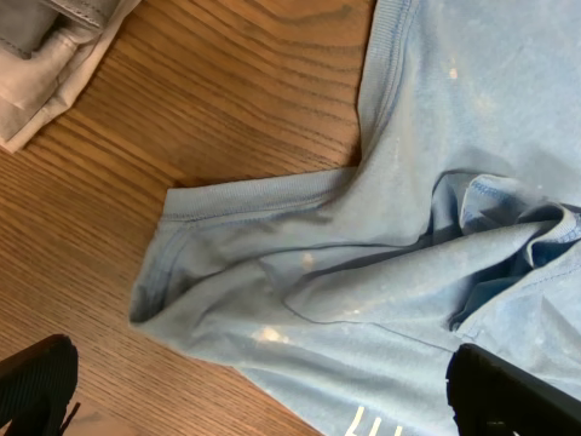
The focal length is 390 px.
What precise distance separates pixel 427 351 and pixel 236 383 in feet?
0.39

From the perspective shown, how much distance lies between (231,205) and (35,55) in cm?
11.6

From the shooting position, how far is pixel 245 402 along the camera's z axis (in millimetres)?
245

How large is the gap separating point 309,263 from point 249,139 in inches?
3.04

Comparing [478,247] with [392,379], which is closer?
[478,247]

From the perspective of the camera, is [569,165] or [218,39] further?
[569,165]

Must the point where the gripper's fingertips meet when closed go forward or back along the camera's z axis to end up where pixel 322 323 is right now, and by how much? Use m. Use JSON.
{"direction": "forward", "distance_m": 0.128}

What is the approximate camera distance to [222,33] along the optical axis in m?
0.21

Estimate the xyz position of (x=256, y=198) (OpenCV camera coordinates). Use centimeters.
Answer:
(-2.0, -1.1, 22.1)

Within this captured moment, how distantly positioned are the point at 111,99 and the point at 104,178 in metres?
0.04

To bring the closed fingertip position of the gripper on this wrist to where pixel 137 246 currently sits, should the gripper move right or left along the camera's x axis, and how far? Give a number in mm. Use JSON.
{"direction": "left", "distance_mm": 82}

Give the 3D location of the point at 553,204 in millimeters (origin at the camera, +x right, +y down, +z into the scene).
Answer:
(145, -8, 225)

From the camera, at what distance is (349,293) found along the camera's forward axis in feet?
0.71

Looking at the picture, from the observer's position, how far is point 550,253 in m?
0.22

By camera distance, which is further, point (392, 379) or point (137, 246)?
point (392, 379)

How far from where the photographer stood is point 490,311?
233 mm

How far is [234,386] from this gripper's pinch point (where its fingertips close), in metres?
0.17

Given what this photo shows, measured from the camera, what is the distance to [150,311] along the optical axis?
0.23m

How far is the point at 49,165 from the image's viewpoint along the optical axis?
0.21 m

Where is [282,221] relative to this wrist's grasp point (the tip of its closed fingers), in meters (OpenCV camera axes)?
(0.002, -0.032, 0.127)

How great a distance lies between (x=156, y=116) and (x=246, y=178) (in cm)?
6.0

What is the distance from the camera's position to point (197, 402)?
0.796 ft

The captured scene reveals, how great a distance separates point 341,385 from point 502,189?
148mm

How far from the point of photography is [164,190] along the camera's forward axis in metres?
0.22

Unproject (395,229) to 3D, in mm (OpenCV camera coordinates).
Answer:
(59, 7, 228)
